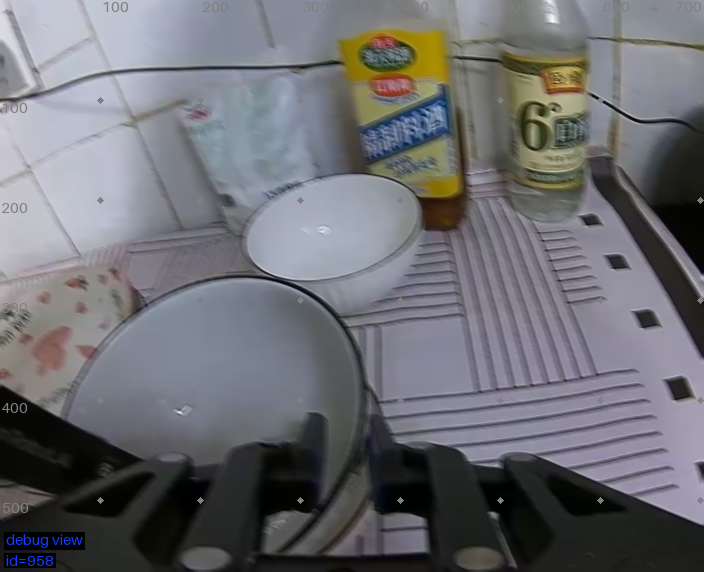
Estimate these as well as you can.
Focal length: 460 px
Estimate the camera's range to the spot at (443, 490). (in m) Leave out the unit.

0.075

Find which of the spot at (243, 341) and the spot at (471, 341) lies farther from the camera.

spot at (471, 341)

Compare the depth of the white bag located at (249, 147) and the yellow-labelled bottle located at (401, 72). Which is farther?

white bag

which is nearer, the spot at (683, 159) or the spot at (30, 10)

spot at (30, 10)

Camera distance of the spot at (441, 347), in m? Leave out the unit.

0.283

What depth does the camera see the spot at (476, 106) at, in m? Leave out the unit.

0.384

